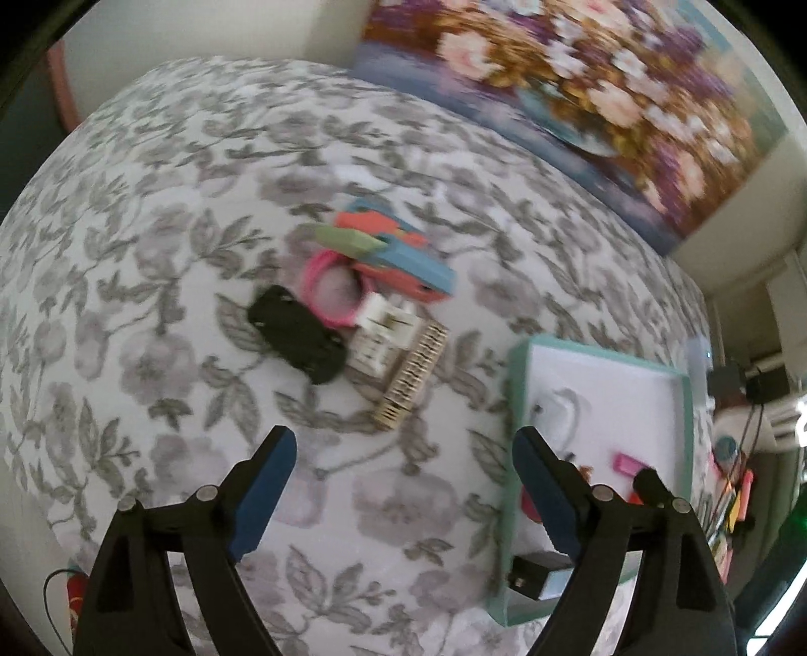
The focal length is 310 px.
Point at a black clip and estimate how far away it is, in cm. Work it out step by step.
Location: (297, 340)
Endpoints: (279, 356), (315, 314)
Apparent span = sqrt((315 - 279)^2 + (356 - 314)^2) = 55 px
Actual span ≈ 3.4 cm
Depth = focal length * actual span / apparent span = 310 * 3.4 / 55 = 19.2 cm
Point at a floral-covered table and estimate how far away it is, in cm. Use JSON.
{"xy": [151, 303], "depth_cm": 18.4}
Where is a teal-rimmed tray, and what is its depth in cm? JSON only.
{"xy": [515, 403], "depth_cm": 22.2}
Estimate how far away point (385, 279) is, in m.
0.21
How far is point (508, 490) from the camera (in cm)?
21.1
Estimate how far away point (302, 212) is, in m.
0.24
